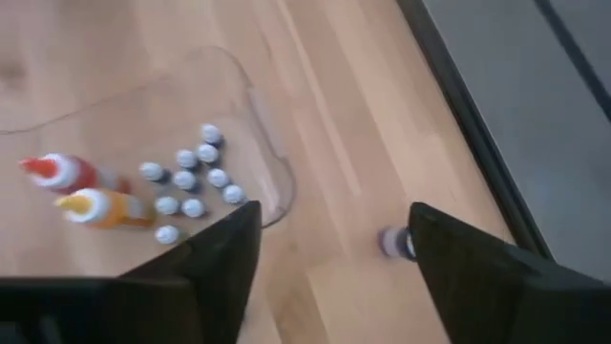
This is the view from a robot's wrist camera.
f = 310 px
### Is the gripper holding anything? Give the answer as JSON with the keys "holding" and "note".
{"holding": null, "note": "The gripper's jaws are open and nothing is held between them; a small item is near the right jaw."}

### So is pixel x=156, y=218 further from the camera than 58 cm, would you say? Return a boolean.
False

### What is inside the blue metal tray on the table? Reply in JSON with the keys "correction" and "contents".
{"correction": "The tray is not blue metal; it looks like clear, see-through plastic.", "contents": "a group of small white-topped items and two squeeze-style bottles"}

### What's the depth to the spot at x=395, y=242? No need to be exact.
~32 cm

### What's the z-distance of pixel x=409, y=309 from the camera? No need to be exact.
~34 cm

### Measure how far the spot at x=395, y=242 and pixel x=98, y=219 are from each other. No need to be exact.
~27 cm

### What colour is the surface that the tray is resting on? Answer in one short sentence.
The surface is a light brown wood colour.

